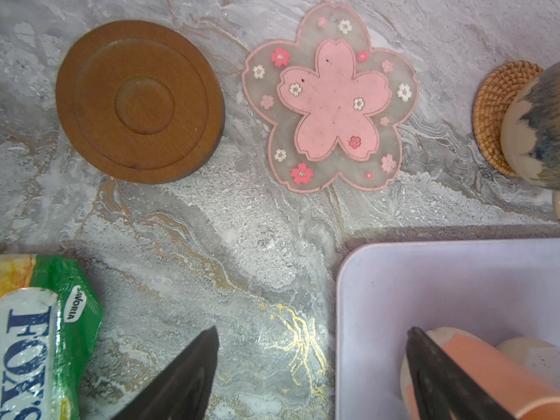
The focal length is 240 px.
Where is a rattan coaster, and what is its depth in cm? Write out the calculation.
Location: (491, 117)
Edge pixels: (489, 163), (515, 61)
Size in pixels = √((515 − 489)² + (163 − 61)²) = 105 px
Physical size ≈ 9.9 cm
Distance from the camera = focal length × physical size ÷ size in pixels = 240 × 9.9 ÷ 105 = 22.6 cm
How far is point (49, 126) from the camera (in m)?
0.170
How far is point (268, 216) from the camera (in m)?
0.199
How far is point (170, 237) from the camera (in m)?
0.186
